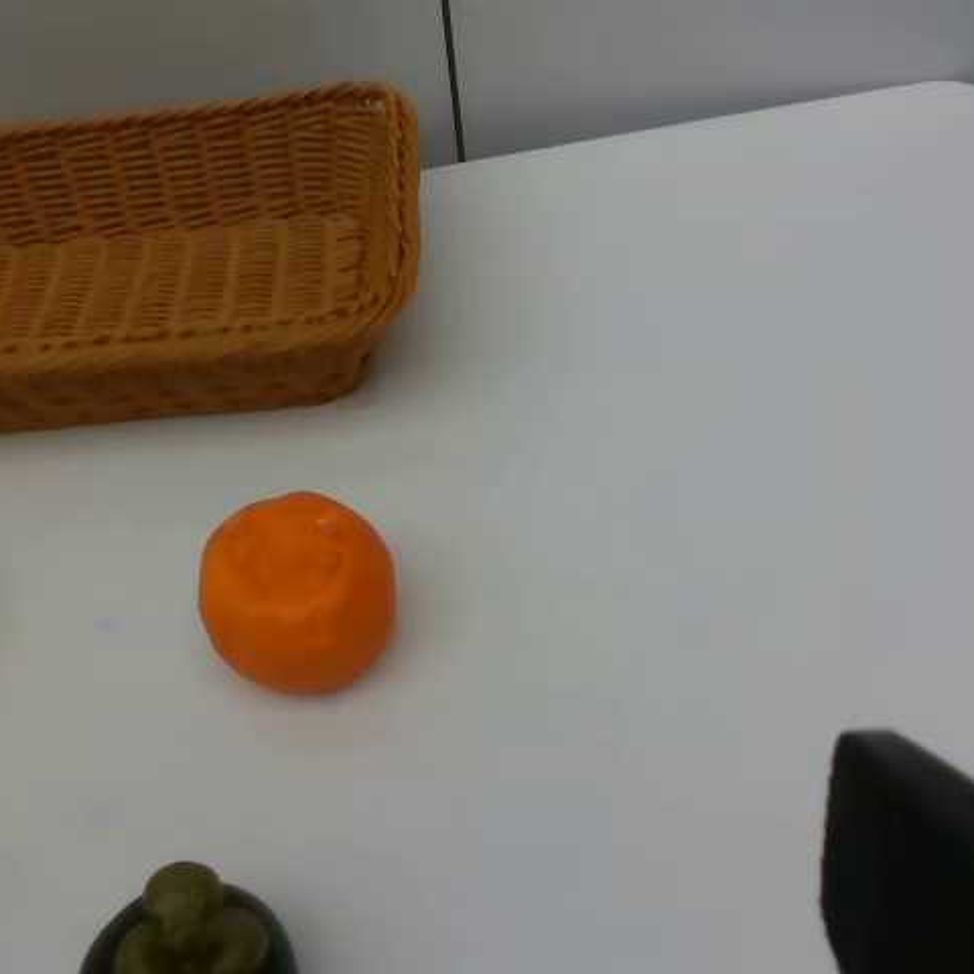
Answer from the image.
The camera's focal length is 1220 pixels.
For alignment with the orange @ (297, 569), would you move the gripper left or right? Left
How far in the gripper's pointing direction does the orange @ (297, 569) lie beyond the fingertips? About 28.0 cm
